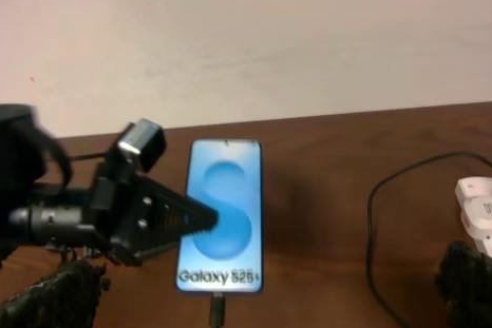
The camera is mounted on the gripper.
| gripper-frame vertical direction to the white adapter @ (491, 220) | down |
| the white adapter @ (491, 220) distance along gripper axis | 10.9in |
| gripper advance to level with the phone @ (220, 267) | 6.1in |
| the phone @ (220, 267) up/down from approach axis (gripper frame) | 5.3in down |
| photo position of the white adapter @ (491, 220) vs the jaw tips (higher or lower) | higher |
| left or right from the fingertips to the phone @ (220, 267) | left |
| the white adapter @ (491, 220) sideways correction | 11.2in right |
